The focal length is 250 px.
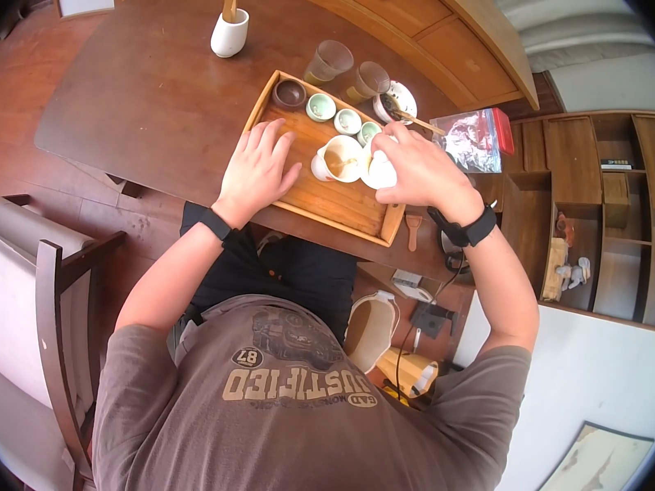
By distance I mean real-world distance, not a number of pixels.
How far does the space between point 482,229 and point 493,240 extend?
0.073 ft

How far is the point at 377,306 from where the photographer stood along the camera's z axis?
1167 millimetres

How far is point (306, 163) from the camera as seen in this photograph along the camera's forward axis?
18.26 inches

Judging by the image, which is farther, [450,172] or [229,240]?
[229,240]

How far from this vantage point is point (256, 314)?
39.1 centimetres

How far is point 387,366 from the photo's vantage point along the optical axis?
4.495 ft

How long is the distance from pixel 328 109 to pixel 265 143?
7.68 inches

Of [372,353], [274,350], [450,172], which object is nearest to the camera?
[450,172]

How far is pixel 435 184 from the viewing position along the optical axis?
0.275m

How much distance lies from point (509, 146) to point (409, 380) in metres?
1.253

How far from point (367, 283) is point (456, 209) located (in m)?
1.191

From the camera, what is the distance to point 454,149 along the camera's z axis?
0.597 m

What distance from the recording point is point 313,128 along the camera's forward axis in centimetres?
46.1

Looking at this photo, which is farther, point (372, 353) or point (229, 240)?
point (372, 353)

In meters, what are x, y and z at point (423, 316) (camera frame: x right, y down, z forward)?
(0.652, 0.480, 1.588)

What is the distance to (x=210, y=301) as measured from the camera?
1.526ft

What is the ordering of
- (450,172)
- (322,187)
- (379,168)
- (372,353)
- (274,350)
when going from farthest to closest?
(372,353), (322,187), (379,168), (274,350), (450,172)

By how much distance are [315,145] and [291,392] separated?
0.418 m

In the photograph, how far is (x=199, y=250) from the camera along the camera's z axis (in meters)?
0.312

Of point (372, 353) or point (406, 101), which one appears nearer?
point (406, 101)

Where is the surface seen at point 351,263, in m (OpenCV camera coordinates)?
(0.067, 0.050, 0.692)

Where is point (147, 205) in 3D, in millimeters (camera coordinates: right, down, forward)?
(-751, -168, 852)

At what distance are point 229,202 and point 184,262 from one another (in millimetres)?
109
